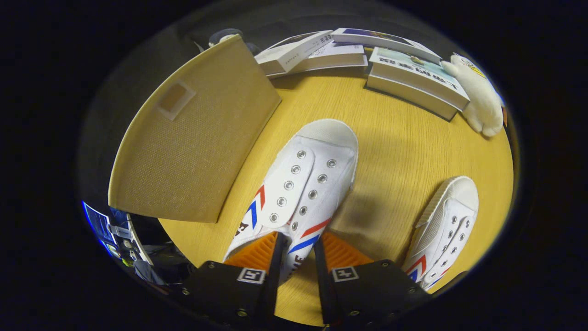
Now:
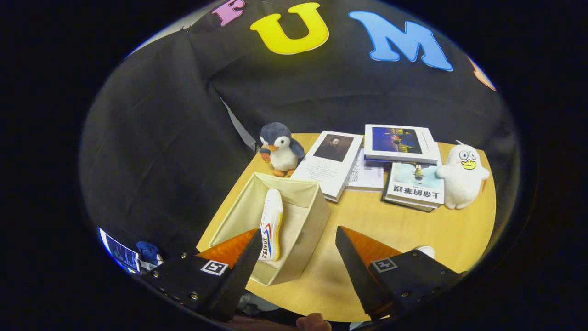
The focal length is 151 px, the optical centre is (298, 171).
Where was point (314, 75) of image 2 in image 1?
out of view
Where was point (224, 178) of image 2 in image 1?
hidden
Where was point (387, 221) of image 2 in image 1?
[379, 115]
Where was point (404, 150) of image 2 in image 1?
[389, 38]
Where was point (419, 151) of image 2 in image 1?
[410, 44]
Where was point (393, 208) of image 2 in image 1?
[388, 99]
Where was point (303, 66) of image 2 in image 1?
out of view
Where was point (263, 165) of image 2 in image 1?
hidden
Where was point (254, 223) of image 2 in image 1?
hidden
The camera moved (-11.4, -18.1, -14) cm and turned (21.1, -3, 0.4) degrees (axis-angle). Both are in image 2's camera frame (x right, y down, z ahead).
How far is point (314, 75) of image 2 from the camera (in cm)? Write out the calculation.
Same point in image 1: out of view, so can't triangulate
Depth ≈ 53.2 cm
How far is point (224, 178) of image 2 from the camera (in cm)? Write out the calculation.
Same point in image 1: hidden, so can't triangulate
Depth ≈ 103.9 cm
